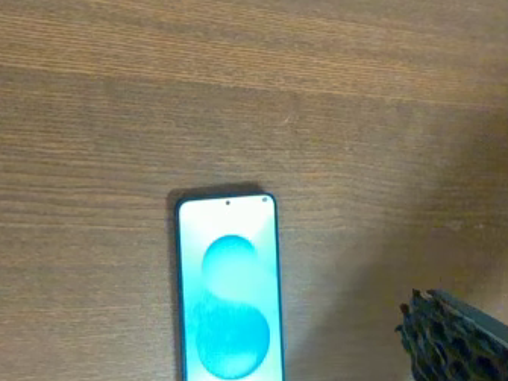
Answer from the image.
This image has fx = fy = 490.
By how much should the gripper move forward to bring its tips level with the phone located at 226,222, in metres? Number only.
0.216
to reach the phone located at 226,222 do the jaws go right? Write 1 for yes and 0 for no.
1
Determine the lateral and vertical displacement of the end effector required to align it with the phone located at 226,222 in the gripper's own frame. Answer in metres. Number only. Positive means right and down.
[0.027, 0.135]
